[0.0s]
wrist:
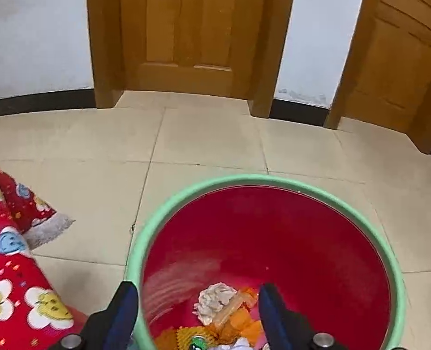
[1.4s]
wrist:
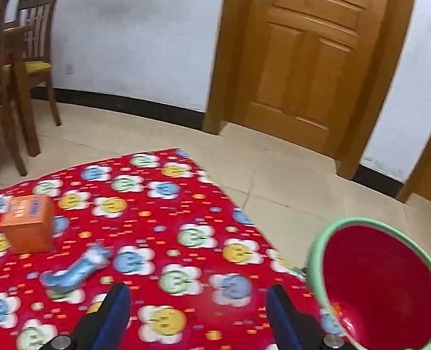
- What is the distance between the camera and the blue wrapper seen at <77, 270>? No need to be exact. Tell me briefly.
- Roughly 22 centimetres from the viewpoint.
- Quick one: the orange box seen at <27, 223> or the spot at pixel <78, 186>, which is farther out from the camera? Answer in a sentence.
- The spot at pixel <78, 186> is further away.
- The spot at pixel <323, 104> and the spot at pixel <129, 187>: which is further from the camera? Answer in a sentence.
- The spot at pixel <323, 104> is farther.
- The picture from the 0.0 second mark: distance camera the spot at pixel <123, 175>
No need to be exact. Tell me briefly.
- 106 centimetres from the camera.
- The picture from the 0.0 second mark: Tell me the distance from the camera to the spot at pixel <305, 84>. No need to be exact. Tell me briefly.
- Roughly 140 centimetres.
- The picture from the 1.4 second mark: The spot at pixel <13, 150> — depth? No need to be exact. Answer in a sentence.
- The depth is 108 centimetres.
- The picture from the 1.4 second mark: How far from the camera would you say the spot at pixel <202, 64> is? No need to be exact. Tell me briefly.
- 153 centimetres.
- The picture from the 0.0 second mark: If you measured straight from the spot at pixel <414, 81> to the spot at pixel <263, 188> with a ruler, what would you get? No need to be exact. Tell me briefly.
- ~194 centimetres
